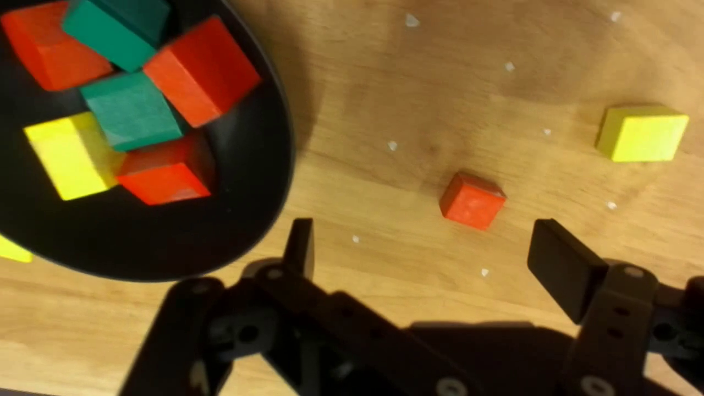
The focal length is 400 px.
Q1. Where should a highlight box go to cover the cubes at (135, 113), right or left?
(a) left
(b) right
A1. a

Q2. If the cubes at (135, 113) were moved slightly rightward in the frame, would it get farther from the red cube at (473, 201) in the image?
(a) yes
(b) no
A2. b

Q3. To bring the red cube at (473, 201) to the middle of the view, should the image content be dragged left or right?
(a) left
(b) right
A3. a

